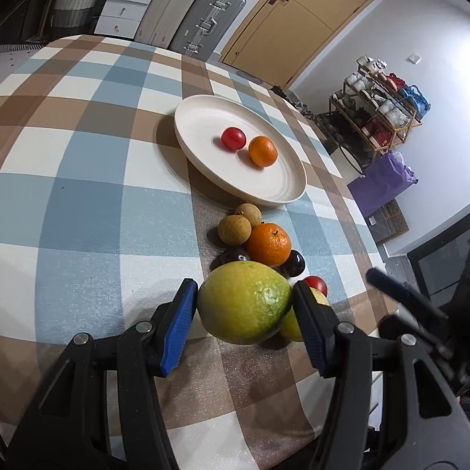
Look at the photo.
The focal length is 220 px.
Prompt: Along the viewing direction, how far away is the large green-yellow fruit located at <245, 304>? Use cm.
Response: The depth is 10 centimeters.

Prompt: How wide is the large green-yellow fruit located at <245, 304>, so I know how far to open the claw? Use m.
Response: I'd put it at 0.05 meters.

